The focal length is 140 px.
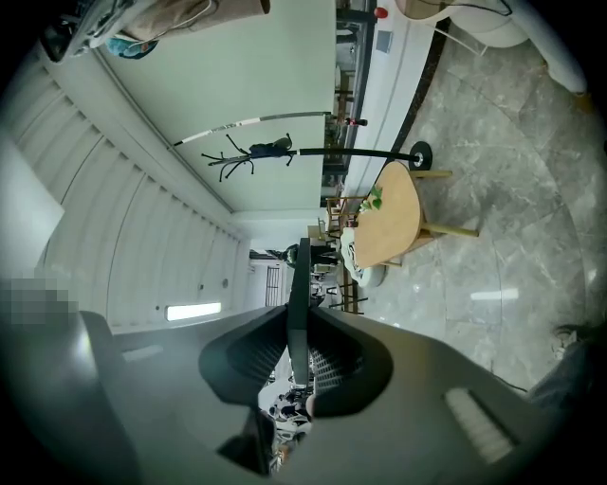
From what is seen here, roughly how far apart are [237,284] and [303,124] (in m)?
3.776

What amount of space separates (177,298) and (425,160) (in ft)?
11.345

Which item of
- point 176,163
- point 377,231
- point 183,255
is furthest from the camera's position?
point 183,255

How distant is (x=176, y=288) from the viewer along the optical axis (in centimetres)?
180.4

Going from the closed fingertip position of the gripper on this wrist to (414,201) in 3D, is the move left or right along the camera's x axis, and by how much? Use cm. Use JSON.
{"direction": "right", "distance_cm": 49.9}

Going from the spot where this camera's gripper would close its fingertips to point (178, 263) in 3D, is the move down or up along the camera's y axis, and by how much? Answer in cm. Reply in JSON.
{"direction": "down", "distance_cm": 34.3}

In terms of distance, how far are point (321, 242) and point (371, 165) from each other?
2755 mm

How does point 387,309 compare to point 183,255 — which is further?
point 183,255

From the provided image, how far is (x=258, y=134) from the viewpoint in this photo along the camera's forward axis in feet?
4.294

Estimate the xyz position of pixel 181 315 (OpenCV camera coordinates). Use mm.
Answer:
(-1612, 1048, 1488)

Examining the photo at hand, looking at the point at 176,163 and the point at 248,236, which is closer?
the point at 176,163

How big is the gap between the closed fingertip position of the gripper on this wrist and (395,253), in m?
0.768

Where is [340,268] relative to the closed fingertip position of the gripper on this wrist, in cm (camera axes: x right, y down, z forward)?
(97.4, 66.1, 327.1)

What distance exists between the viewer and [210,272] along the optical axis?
8.696ft

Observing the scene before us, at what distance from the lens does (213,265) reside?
2787 mm

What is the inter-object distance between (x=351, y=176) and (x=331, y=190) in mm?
1040

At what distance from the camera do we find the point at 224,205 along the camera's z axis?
2659 mm

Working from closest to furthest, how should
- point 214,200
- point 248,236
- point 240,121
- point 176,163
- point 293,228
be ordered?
point 240,121, point 176,163, point 214,200, point 293,228, point 248,236

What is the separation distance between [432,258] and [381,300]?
103.2cm

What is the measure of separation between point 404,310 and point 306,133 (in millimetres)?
2075

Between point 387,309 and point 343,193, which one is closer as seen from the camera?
point 387,309

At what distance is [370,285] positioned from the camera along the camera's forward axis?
5.719 feet

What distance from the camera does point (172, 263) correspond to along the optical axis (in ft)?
5.771

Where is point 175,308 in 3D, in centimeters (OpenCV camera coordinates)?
(-161.7, 90.4, 141.8)

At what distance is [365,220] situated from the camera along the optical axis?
45.86 inches

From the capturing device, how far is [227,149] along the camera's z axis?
57.23 inches

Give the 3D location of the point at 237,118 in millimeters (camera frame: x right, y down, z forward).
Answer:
(-619, -1196, 1111)
